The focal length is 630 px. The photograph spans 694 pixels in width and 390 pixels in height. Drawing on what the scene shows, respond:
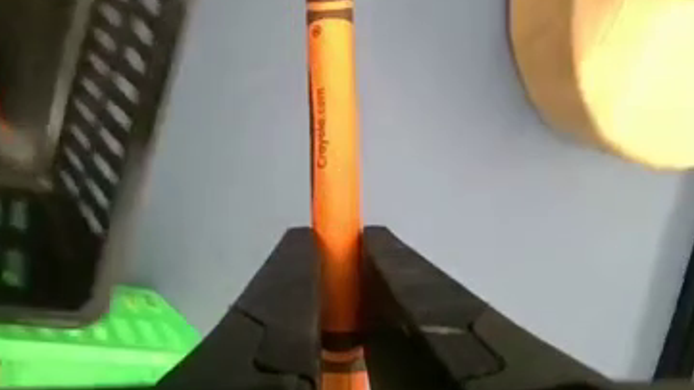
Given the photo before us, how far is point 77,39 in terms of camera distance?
0.17m

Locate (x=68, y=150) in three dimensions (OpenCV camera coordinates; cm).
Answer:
(-7.8, -1.2, 16.8)

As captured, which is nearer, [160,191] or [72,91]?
[72,91]

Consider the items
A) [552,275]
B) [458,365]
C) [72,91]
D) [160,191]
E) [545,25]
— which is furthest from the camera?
[552,275]

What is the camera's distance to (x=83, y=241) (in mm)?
150

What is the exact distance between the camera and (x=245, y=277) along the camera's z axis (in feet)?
0.73

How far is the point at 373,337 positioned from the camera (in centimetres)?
9.1

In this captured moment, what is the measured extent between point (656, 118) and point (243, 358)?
22.1 cm

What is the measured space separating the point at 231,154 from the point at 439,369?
149mm

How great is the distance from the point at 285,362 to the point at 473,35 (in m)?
0.19

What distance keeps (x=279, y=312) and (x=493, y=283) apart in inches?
8.66

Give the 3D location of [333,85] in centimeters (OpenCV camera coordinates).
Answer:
(-0.2, -1.8, 10.3)

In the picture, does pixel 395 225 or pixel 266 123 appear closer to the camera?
pixel 266 123

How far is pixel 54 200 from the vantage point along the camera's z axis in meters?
0.17

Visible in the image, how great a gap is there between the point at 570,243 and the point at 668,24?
106 mm

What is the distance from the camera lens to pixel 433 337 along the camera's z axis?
0.07 m

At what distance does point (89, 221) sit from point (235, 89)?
0.07 m

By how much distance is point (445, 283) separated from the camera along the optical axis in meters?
0.09

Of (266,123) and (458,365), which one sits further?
(266,123)

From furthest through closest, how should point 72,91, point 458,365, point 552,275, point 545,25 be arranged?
point 552,275 > point 545,25 > point 72,91 > point 458,365

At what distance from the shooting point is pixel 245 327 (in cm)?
7.0

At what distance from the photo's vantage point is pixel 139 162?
137 mm

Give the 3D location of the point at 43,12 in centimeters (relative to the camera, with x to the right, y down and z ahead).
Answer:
(-8.3, -5.0, 16.1)
